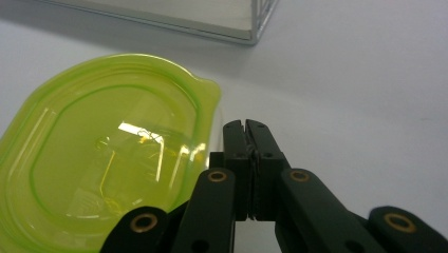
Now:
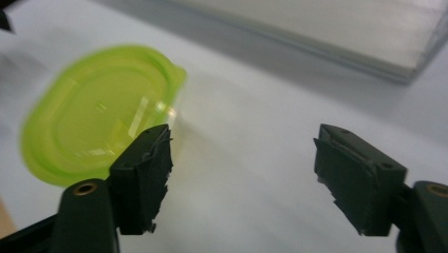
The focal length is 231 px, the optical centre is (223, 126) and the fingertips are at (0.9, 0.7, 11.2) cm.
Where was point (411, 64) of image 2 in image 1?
[248, 27]
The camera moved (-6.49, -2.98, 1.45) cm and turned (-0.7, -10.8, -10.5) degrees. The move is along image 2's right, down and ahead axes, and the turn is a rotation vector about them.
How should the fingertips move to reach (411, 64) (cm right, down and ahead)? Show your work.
Same point in image 1: (248, 27)
Lens distortion: small
With the camera's turn undone = (248, 27) rotated by (0.7, 10.8, 10.5) degrees = (313, 30)
Shift in x = 313 - 411 = -98 px
Pixels from centre = 313 - 223 = 90 px
Depth = (focal length * move right - pixels from centre * move ahead) / shift = (231 * (-6.49) - 90 * 1.45) / (-98) = (-1499.19 - 130.5) / (-98) = -1629.69 / (-98) = 16.6 cm
Right of the camera ~ 13.7 cm
Down from the camera ~ -4.5 cm
Offset = (right, down, depth) - fingertips = (13.7, -4.5, 16.6) - (0.9, 0.7, 11.2) = (12.8, -5.2, 5.4) cm
Between the fingers? no
